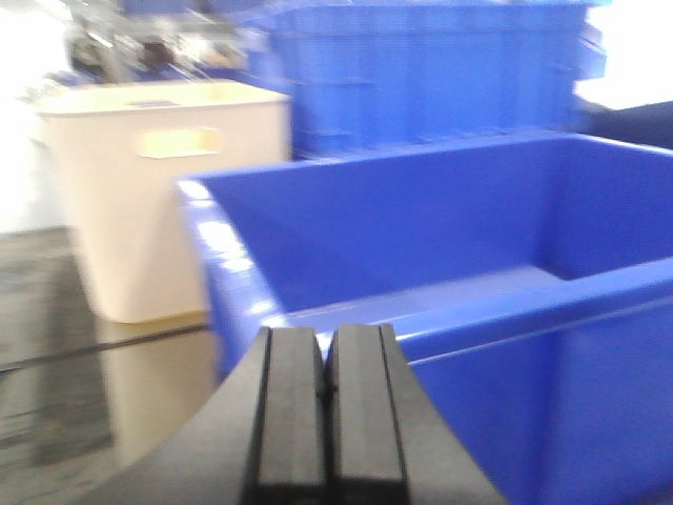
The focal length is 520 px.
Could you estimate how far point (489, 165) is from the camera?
601 millimetres

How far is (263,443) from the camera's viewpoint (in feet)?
0.248

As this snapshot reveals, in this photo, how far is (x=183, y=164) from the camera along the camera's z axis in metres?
0.519

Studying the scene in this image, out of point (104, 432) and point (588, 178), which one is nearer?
point (104, 432)

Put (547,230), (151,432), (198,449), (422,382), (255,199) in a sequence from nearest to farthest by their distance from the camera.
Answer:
(198,449) < (422,382) < (151,432) < (255,199) < (547,230)

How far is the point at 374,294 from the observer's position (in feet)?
1.948

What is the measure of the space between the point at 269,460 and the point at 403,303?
519 mm

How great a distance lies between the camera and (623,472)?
303 millimetres

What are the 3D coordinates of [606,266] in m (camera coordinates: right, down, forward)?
(0.319, 0.043, 0.589)

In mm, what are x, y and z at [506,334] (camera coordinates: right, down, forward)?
(79, 45, 224)

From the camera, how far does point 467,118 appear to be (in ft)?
2.126

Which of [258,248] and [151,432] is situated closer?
[151,432]

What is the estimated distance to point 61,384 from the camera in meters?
0.468

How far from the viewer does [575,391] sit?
0.258m

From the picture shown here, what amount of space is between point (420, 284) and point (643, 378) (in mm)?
342

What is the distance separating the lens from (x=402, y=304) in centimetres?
57.7

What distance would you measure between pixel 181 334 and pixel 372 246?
22.5cm

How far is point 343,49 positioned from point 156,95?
392 millimetres

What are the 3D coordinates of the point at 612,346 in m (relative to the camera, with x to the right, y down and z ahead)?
(0.141, 0.058, 0.255)

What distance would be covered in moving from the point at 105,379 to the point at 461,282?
1.311 feet

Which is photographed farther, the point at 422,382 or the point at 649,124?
the point at 649,124

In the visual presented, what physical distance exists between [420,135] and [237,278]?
1.374 feet

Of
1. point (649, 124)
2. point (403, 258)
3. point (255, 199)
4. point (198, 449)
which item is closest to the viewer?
point (198, 449)
